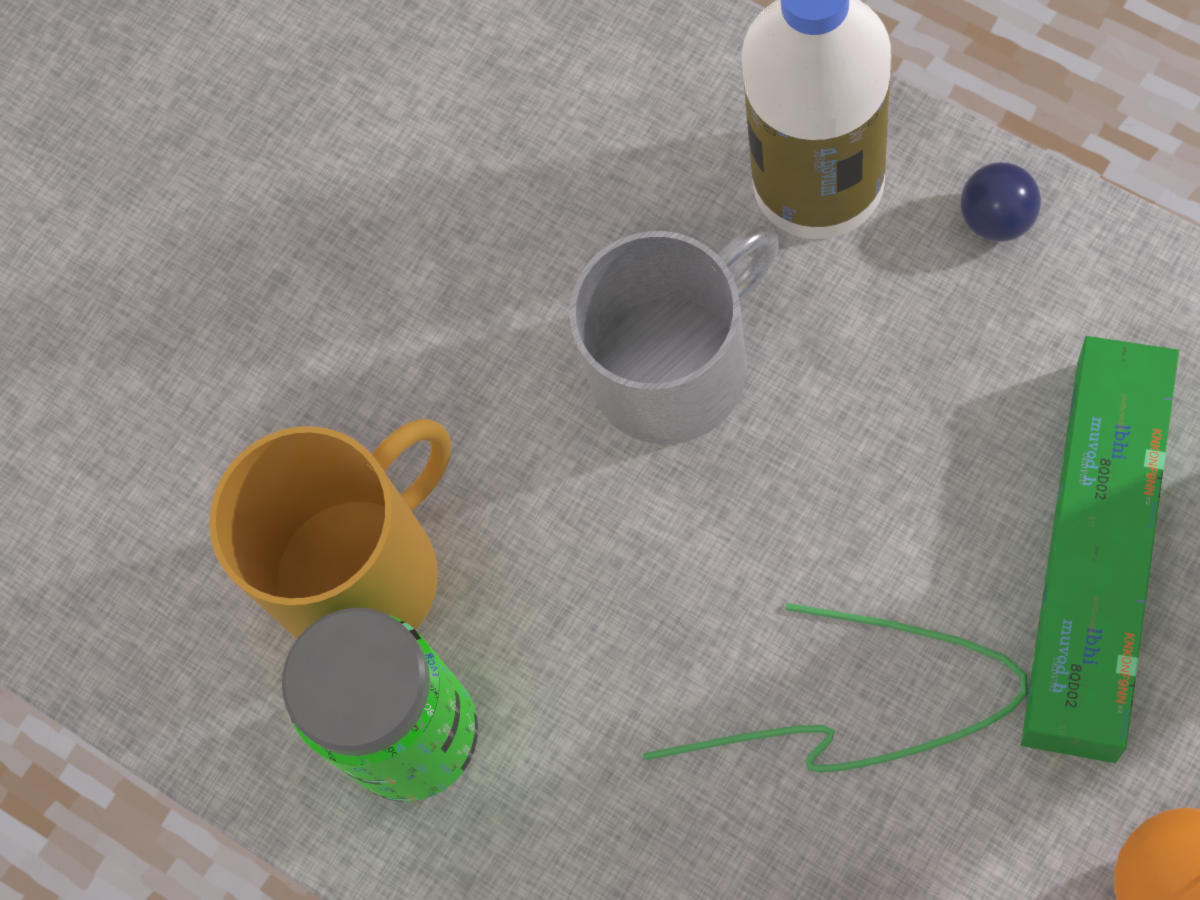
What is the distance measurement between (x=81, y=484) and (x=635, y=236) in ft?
1.042

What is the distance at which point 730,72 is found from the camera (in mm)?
1100

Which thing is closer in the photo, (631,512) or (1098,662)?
(1098,662)

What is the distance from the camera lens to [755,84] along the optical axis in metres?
0.946

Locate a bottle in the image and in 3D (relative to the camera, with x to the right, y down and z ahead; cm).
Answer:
[817,113], at (9.8, -15.2, 93.8)

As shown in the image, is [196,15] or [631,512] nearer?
[631,512]

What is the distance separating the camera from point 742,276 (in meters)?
1.035

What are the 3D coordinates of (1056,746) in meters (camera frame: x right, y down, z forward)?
(0.211, 0.137, 0.956)

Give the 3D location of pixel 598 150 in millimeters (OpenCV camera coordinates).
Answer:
(-1, -158, 1094)

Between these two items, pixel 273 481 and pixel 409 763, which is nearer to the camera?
pixel 409 763

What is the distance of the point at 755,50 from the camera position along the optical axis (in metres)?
0.942

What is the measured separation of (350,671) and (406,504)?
12.8cm

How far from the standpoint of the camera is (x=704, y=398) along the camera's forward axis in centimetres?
99.2

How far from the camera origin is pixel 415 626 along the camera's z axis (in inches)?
40.09

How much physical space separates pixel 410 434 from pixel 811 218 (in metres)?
0.239

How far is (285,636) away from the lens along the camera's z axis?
102.9 cm

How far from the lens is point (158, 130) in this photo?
1.127 meters

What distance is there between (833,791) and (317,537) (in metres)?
0.285
